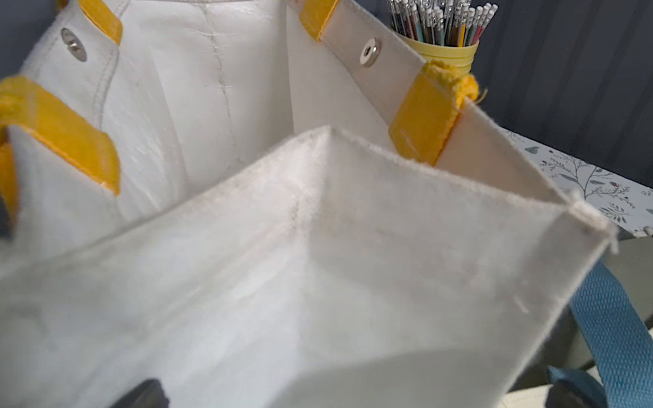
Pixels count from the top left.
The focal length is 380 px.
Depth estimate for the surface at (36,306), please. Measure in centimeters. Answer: 7.9 cm
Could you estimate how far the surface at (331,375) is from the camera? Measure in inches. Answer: 6.0 in
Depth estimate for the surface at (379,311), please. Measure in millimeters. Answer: 125 mm
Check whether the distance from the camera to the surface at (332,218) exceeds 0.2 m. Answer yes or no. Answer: No
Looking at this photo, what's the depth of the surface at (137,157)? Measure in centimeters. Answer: 17.5 cm
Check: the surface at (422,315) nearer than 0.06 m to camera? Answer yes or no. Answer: No
